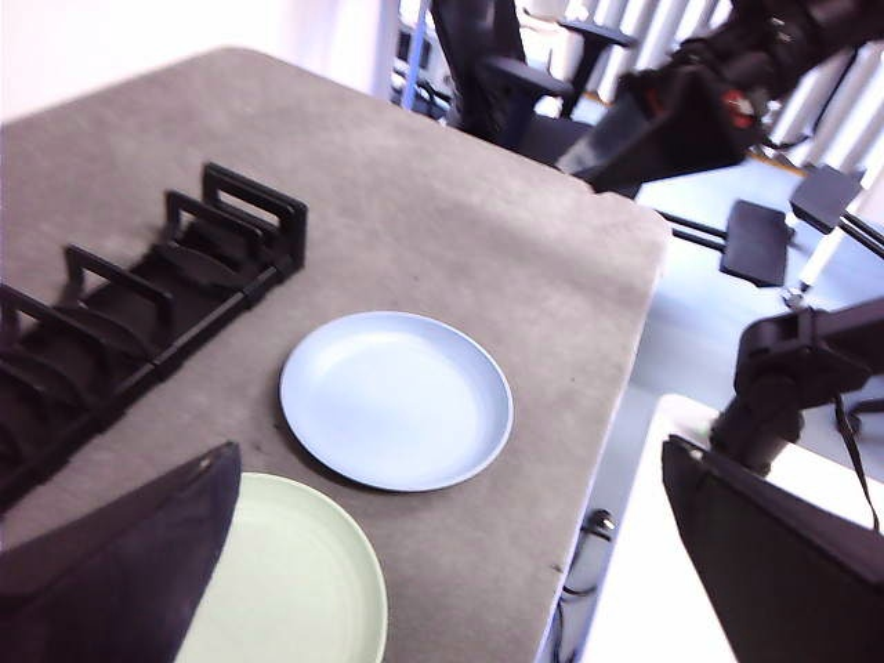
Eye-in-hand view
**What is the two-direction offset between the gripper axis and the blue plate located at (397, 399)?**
The in-plane displacement from the gripper axis to the blue plate located at (397, 399) amounts to 2.0 inches to the left and 7.1 inches down.

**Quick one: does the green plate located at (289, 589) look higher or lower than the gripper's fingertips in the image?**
In the image, the green plate located at (289, 589) appears lower than the gripper's fingertips.

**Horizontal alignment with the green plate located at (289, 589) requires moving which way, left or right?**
Pretty sure it's left.

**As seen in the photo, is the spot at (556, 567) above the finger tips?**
No.

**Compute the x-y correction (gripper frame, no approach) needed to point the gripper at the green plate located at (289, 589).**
Move 4.3 inches to the left and 9.2 inches down.

